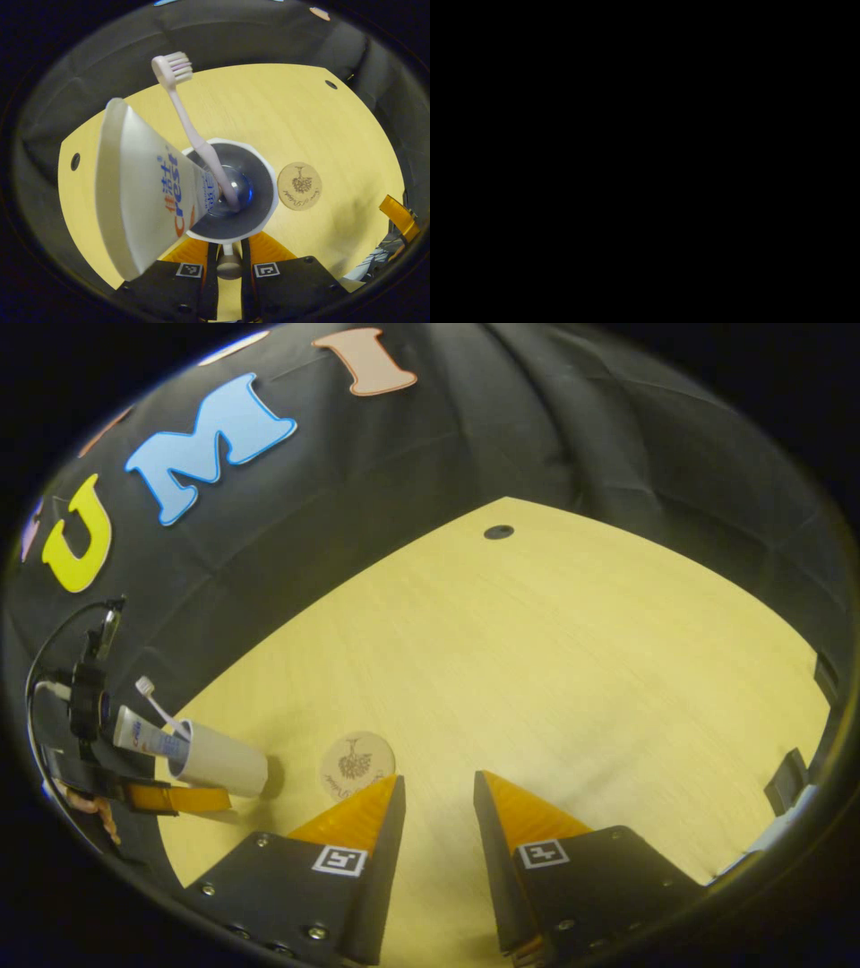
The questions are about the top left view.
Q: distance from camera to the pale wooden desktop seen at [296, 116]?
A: 27 centimetres.
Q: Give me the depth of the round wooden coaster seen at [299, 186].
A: 22 centimetres.
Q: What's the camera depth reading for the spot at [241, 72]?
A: 33 centimetres.
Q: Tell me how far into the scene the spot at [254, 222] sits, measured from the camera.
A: 10 centimetres.
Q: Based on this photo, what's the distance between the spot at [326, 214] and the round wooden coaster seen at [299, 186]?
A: 9 centimetres.
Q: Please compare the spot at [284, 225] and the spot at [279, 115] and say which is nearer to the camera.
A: The spot at [284, 225].
